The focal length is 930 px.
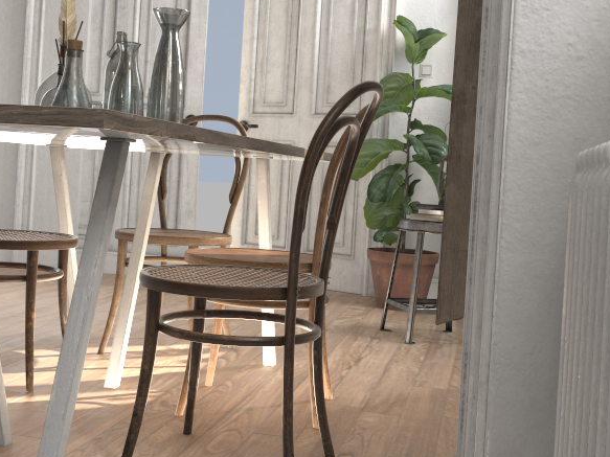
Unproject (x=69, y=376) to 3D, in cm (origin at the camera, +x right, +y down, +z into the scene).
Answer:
(-43, 27, 171)

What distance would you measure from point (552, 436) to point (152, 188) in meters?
1.92

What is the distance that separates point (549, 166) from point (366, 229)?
4.11m

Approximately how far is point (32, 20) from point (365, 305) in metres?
2.84

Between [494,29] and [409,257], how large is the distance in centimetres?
345

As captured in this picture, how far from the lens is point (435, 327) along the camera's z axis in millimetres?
4510

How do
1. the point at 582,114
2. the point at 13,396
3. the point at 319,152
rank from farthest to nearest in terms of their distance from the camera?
the point at 13,396 → the point at 319,152 → the point at 582,114

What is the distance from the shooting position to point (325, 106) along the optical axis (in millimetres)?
5711

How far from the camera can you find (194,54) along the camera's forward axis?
5709 mm

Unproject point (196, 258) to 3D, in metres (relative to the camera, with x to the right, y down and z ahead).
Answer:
(-0.31, 0.09, 2.64)

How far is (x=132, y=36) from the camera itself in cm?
578

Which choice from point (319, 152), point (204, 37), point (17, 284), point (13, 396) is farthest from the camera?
point (204, 37)

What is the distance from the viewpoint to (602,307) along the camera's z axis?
35.0 inches

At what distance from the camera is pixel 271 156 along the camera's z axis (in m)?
2.95

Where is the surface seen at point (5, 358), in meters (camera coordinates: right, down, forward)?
(-1.04, 0.45, 3.21)

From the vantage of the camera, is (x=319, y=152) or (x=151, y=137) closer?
(x=151, y=137)

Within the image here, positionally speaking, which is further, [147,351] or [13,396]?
[13,396]

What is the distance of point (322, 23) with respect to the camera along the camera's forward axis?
571cm

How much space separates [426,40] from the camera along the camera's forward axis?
4893 millimetres

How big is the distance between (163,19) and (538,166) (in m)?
1.57

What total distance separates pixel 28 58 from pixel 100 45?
0.48m

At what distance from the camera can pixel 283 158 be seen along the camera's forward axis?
10.7ft
